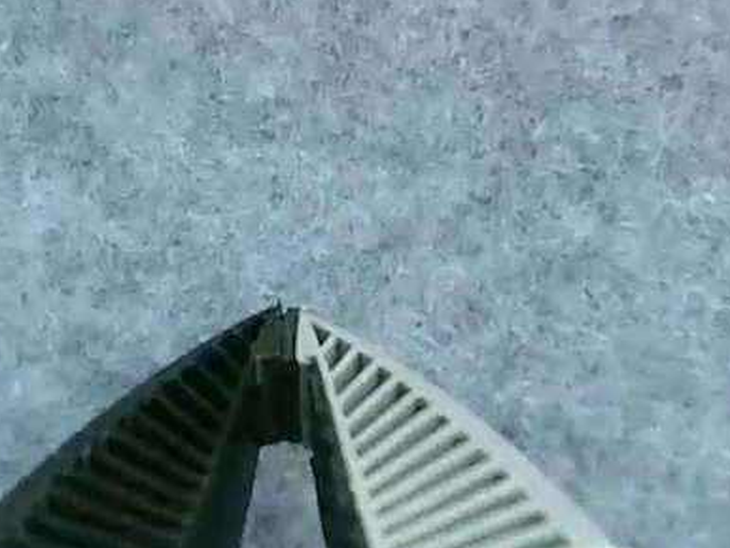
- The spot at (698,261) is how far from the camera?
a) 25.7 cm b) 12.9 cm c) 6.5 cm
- b
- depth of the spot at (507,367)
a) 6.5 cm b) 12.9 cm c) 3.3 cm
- b
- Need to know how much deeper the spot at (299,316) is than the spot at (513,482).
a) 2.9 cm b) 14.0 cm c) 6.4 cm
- a
